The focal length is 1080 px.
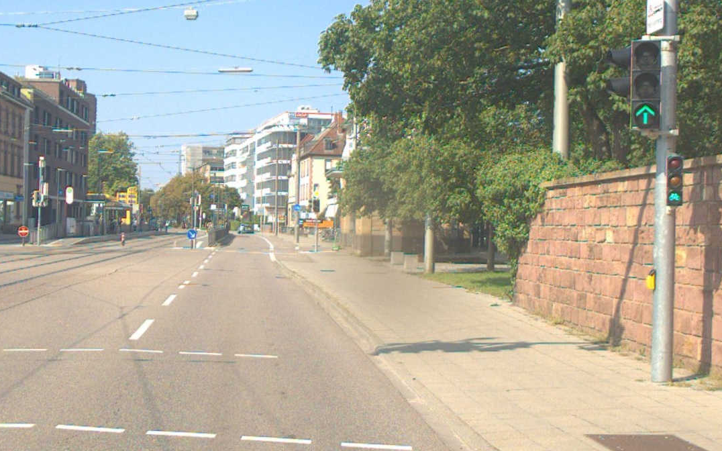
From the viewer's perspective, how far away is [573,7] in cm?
2052

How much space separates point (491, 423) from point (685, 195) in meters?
3.20

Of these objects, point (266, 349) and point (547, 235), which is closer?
point (266, 349)

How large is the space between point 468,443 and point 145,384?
3450mm

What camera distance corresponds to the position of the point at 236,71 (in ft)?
175

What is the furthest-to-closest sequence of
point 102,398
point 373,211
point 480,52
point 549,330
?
point 373,211
point 480,52
point 549,330
point 102,398

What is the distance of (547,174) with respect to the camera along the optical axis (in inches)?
695

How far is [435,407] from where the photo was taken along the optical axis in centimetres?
952

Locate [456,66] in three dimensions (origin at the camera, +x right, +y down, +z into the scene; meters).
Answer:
(1.92, -3.07, 22.27)

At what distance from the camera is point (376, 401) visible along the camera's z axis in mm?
9775

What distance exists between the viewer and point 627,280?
1386cm

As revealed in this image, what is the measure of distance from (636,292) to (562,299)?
3.14 m

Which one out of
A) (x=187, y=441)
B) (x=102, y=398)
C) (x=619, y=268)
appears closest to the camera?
(x=187, y=441)

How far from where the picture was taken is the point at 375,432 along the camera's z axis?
819 cm

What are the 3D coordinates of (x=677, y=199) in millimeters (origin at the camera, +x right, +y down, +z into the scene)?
(3473, -276, 12323)

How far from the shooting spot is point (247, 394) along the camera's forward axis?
31.3 feet

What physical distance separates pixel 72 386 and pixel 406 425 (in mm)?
3124

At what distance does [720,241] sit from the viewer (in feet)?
36.9

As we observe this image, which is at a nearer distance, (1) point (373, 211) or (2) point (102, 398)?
(2) point (102, 398)

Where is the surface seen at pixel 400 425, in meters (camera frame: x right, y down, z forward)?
(0.30, 1.50, 8.66)

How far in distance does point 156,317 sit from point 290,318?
229cm

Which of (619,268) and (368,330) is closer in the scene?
(619,268)

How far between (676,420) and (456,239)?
46.7 metres
